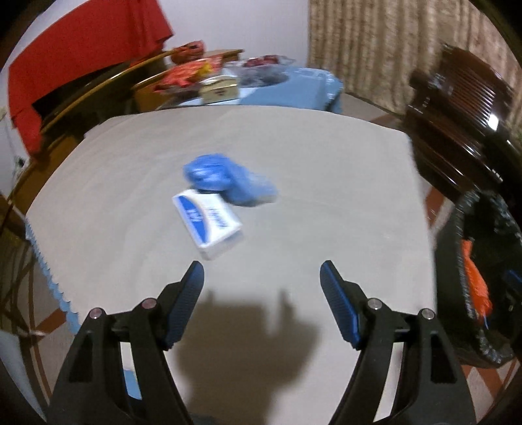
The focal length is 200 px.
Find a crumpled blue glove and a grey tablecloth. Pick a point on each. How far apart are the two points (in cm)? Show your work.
Crumpled blue glove: at (228, 180), depth ~ 26.4 cm
Grey tablecloth: at (130, 183), depth ~ 36.0 cm
Offset in the image plane ~ 23.9 cm
Depth offset = 36.0 - 26.4 = 9.6 cm
Total distance = sqrt(offset in the image plane**2 + depth offset**2) = sqrt(23.9**2 + 9.6**2) = 25.8 cm
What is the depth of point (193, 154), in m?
0.388
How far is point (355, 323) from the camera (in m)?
0.066
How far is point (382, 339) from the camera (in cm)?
5.2
